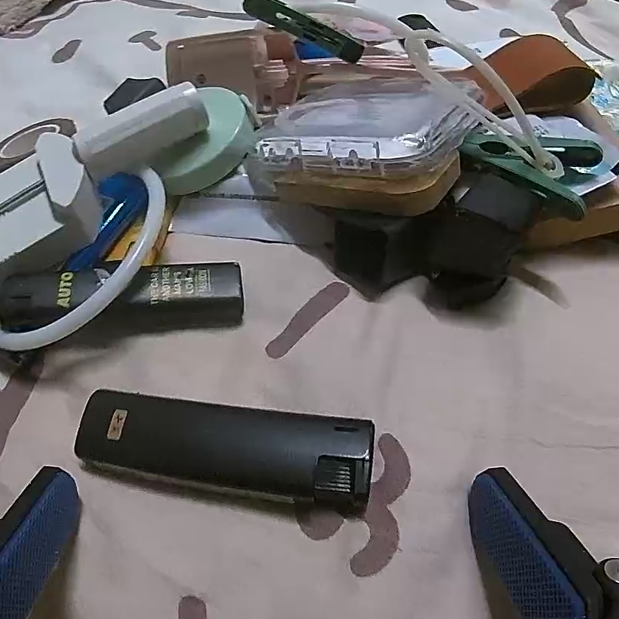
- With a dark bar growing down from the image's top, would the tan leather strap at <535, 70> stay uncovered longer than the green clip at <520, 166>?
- no
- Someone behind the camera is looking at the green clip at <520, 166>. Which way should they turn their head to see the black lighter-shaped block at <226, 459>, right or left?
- left
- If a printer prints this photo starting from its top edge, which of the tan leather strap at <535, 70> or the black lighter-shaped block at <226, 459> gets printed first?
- the tan leather strap
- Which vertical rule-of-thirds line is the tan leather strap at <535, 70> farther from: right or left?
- left
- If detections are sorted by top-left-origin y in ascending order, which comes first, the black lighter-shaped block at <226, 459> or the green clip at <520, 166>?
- the green clip
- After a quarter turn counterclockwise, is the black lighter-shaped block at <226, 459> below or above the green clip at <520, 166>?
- below
